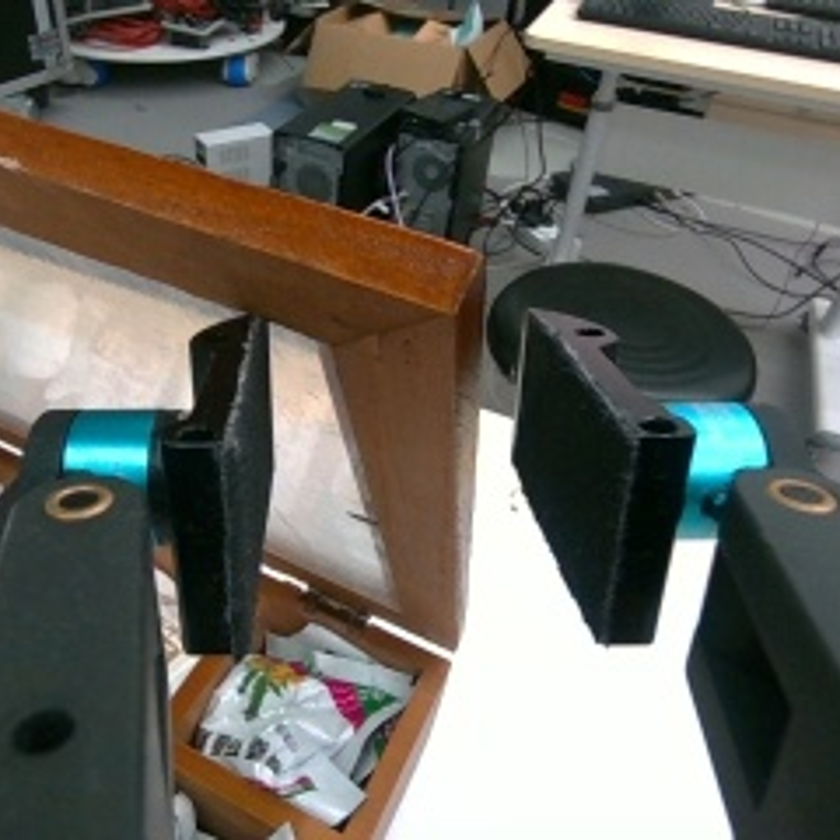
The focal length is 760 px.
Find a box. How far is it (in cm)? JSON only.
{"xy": [376, 43], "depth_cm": 230.3}
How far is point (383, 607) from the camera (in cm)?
23.3
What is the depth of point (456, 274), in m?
0.101
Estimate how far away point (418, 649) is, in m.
0.243
